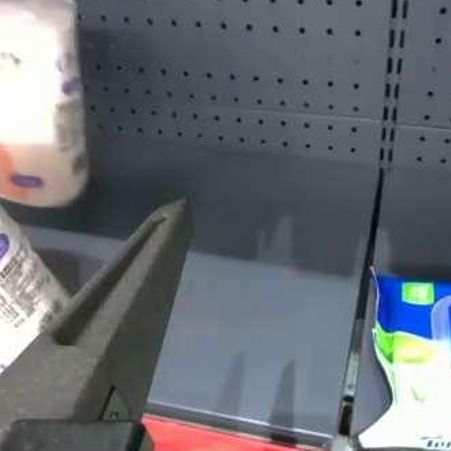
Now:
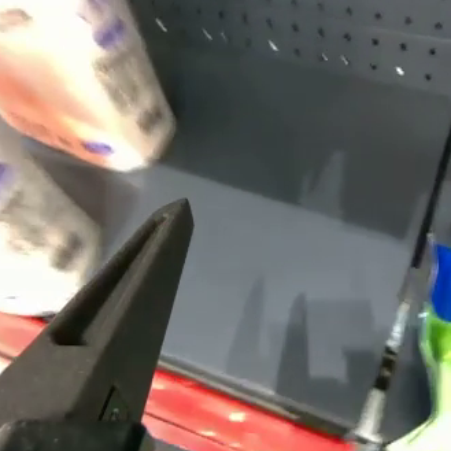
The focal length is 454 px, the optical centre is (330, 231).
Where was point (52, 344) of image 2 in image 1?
on the gripper
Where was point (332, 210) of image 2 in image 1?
[286, 262]
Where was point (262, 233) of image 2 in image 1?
[227, 288]
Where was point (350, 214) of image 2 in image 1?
[302, 264]
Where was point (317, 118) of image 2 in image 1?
[264, 190]
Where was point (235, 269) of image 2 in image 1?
[205, 321]
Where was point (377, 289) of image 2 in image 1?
[333, 322]
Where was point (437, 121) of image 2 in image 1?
[366, 183]
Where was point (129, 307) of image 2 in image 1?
on the gripper
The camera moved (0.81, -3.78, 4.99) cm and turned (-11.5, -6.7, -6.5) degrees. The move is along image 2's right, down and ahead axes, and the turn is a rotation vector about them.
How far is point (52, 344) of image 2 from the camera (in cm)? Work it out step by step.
Same point in image 1: it moves with the camera, so can't triangulate
Depth ≈ 7.8 cm
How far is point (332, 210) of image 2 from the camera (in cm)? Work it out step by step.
Same point in image 1: (286, 262)
Lens distortion: small
Without the rotation = (286, 262) rotated by (11.5, 6.7, 6.5) degrees = (341, 168)
Shift in y = 168 - 210 = -42 px
Pixels from centre = 168 - 231 = -63 px
Depth = (focal length × move down - pixels from centre × move ahead) / shift = (454 × (-3.78) - (-63) × 4.99) / (-42) = (-1716.12 - (-314.37)) / (-42) = -1401.75 / (-42) = 33.4 cm
